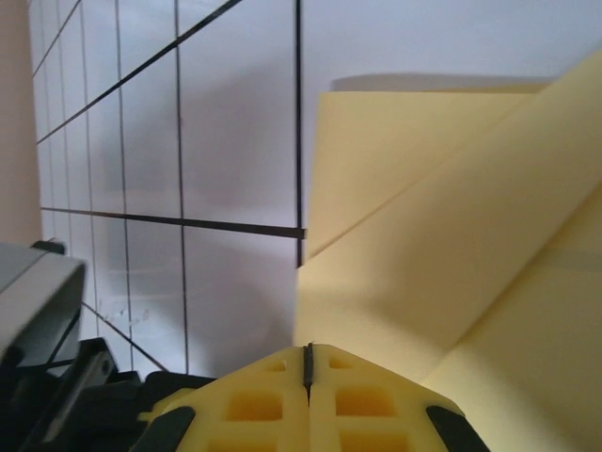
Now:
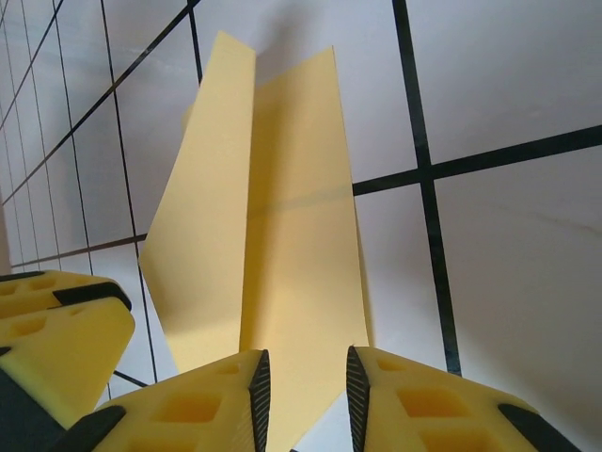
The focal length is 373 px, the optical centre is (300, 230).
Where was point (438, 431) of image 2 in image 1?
on the gripper
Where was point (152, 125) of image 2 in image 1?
[222, 98]
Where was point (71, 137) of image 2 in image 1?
[119, 90]
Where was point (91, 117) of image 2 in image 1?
[145, 72]
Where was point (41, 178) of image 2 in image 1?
[80, 126]
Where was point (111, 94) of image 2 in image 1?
[173, 50]
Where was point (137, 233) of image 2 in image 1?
[186, 216]
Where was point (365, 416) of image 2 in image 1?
on the gripper
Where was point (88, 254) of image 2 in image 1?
[124, 221]
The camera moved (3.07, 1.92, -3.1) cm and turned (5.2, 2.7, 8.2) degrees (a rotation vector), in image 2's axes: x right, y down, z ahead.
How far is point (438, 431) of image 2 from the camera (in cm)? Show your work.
Same point in image 1: it moves with the camera, so can't triangulate
Depth by eye ~ 5.7 cm
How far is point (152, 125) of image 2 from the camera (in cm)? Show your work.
Same point in image 1: (222, 98)
Lens distortion: small
Corrected for the turn = (222, 98) rotated by (-5.2, -2.7, -8.2) degrees = (190, 147)
Shift in x = 190 - 152 = 38 px
Pixels from centre = 190 - 300 = -110 px
Depth = (focal length * move right - pixels from centre * move ahead) / shift = (373 * 3.07 - (-110) * (-3.1)) / 38 = (1145.11 - 341) / 38 = 804.11 / 38 = 21.2 cm
